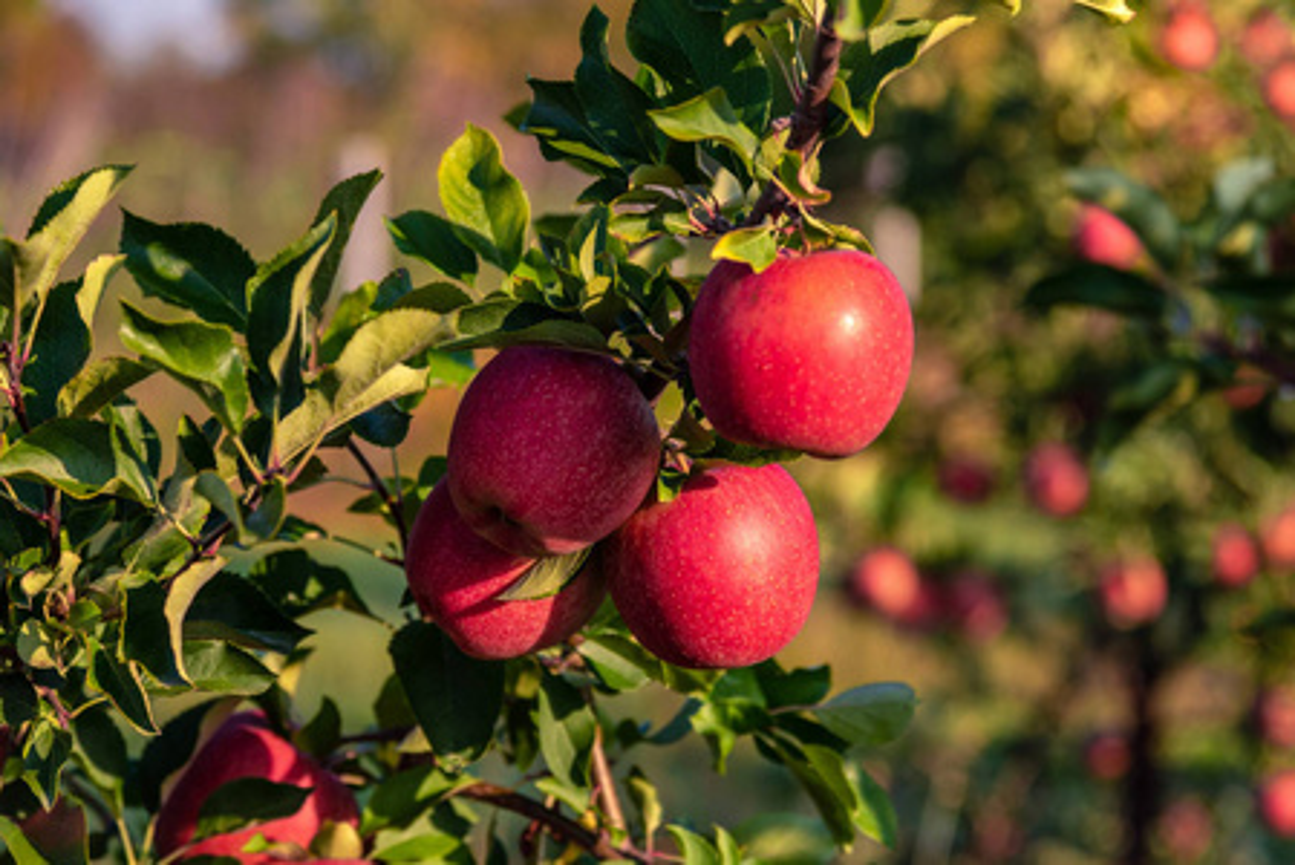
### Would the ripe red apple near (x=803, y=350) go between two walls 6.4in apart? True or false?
true

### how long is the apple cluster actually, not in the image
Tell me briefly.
7.8in.

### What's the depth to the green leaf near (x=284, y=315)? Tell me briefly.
Close to 30.8in.

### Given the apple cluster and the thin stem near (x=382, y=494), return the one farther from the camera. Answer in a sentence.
It would be the thin stem.

